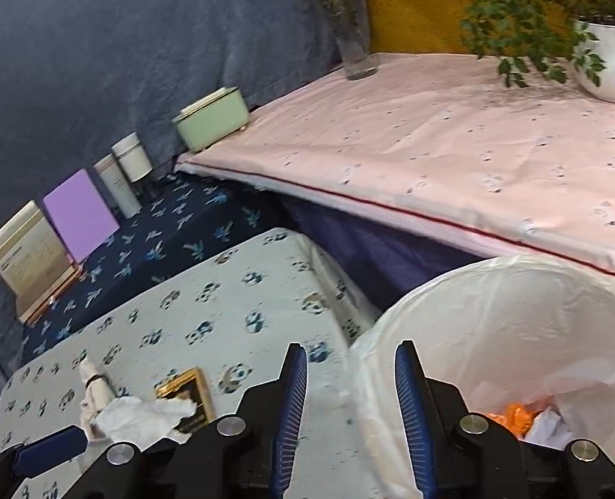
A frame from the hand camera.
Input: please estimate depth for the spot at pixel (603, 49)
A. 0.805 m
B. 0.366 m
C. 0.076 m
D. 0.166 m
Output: B
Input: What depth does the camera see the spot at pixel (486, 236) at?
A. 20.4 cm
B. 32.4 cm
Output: B
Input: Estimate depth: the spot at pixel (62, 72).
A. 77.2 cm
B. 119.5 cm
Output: A
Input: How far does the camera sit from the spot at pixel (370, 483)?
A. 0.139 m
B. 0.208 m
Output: B
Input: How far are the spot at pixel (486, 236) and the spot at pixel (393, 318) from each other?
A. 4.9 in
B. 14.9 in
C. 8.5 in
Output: A
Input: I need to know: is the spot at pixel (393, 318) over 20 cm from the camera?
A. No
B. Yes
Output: B
